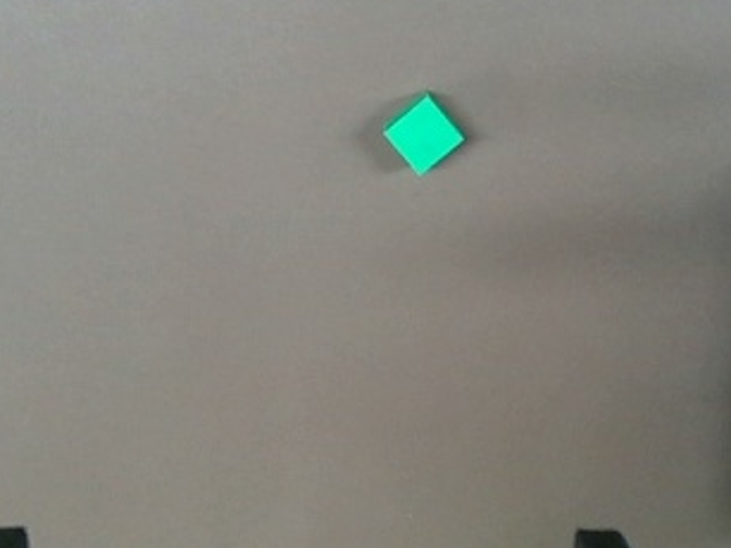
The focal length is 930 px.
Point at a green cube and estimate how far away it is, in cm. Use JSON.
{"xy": [422, 132], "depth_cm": 55.4}
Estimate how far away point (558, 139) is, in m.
0.59
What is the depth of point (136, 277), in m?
0.62
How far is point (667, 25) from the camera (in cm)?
56.8
